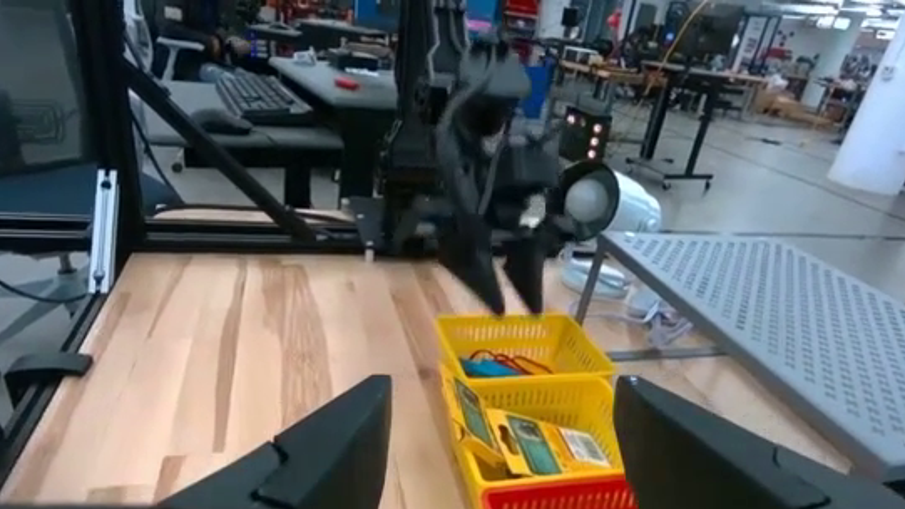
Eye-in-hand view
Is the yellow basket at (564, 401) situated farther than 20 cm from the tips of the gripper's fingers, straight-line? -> yep
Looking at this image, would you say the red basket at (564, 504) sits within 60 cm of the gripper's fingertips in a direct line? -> yep
